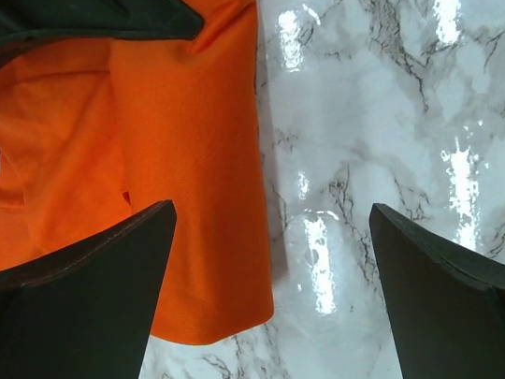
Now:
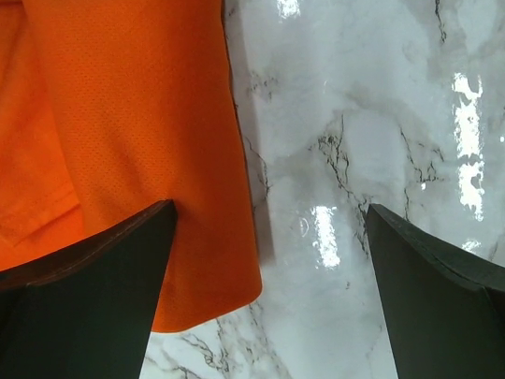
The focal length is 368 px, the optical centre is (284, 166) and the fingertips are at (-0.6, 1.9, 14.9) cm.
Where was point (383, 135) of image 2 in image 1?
[381, 181]
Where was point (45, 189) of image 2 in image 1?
[98, 220]
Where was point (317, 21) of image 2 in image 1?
[329, 93]
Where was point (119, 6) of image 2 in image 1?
[181, 76]
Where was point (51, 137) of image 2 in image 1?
[109, 176]
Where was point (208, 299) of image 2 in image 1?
[227, 316]
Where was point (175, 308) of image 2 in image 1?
[198, 322]
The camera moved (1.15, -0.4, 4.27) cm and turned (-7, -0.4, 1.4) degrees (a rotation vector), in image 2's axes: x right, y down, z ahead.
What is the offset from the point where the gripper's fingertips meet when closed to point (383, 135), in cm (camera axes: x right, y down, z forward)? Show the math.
Same point in image 1: (381, 181)
Lens distortion: small
Corrected for the turn = (381, 181) rotated by (7, 0.4, -1.4) degrees = (384, 134)
Shift in x = 384 - 383 = 1 px, too small to triangulate
Depth ≈ 16.9 cm
Right of the camera = (x - centre x) * depth / focal length = (383 - 284) * 16.9 / 368 = 4.5 cm
Down from the camera = (y - centre y) * depth / focal length = (135 - 166) * 16.9 / 368 = -1.4 cm
From the fingertips = (right, down, depth) - fingertips = (4.5, -1.4, 16.9) - (-0.6, 1.9, 14.9) = (5.1, -3.3, 2.0) cm
Between the fingers? no
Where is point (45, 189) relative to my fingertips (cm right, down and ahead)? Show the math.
Same point in image 1: (98, 220)
Lens distortion: small
Corrected for the turn = (98, 220) rotated by (7, 0.4, -1.4) degrees = (104, 179)
Shift in x = 104 - 45 = 59 px
Pixels from centre = 104 - 284 = -180 px
Depth = (focal length * move right - pixels from centre * move ahead) / shift = (368 * 1.15 - (-180) * 4.27) / 59 = (423.2 - (-768.6)) / 59 = 1191.8 / 59 = 20.2 cm
Right of the camera ≈ -13.3 cm
Down from the camera ≈ 1.3 cm
From the fingertips = (right, down, depth) - fingertips = (-13.3, 1.3, 20.2) - (-0.6, 1.9, 14.9) = (-12.7, -0.6, 5.3) cm
Between the fingers? no
